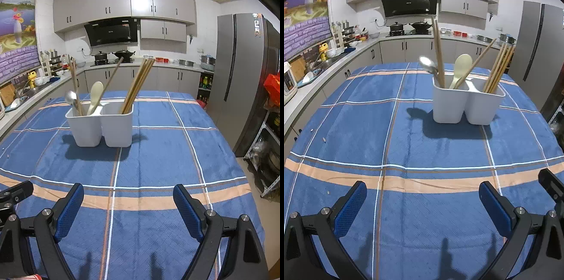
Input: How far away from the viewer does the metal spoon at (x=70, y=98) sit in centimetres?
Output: 29.8
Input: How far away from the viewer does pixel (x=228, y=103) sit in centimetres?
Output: 132.7
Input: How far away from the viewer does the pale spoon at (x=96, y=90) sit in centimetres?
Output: 29.4
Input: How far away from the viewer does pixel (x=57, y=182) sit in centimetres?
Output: 23.2
